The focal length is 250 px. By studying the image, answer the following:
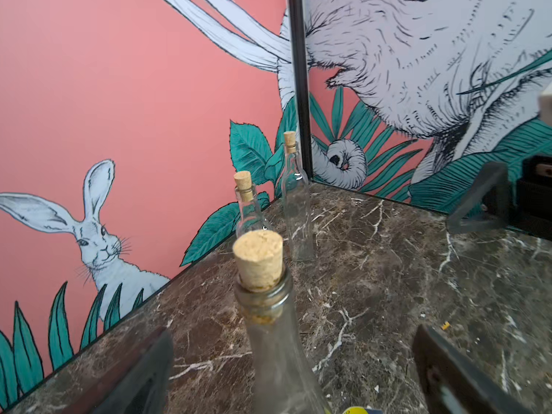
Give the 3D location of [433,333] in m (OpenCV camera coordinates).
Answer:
(0.053, 0.039, 0.081)

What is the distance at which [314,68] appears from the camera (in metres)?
0.764

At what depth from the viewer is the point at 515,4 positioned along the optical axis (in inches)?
17.00

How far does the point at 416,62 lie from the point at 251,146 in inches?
18.78

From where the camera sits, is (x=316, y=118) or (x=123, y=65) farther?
(x=316, y=118)

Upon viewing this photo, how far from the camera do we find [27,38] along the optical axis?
366 mm

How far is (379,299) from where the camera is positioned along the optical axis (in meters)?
0.462

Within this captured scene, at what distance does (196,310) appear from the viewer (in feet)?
1.671

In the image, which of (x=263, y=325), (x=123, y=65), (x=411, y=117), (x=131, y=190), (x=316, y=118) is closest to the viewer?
(x=263, y=325)

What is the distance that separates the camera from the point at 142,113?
1.636 ft

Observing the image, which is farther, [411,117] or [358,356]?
[411,117]

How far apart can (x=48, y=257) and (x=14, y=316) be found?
0.093 m

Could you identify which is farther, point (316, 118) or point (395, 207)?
point (316, 118)

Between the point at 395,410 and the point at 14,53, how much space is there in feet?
2.278

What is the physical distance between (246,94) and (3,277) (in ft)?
1.909

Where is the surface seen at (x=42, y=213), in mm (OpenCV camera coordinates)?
(-374, 9, 422)

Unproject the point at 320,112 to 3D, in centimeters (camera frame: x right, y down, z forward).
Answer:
(15.3, -30.4, 82.5)

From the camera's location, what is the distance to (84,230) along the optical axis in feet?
1.540

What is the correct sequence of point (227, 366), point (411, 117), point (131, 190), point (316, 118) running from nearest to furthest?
1. point (227, 366)
2. point (131, 190)
3. point (411, 117)
4. point (316, 118)

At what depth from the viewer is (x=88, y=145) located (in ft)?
1.463

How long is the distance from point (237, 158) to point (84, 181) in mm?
349

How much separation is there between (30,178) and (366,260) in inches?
24.28

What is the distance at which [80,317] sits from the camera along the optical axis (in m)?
0.496
